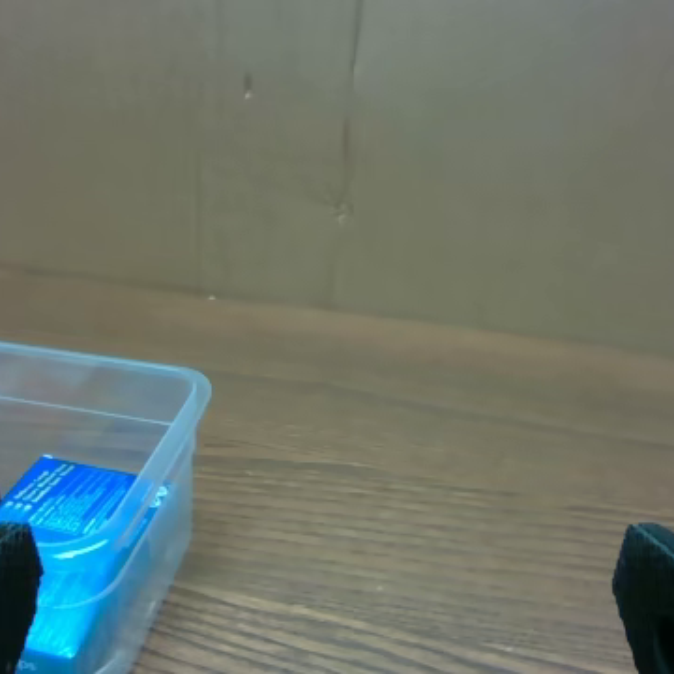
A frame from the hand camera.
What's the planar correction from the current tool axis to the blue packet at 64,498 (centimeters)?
13.2 cm left; 13.5 cm down
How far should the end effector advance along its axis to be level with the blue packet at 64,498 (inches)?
About 6.9 in
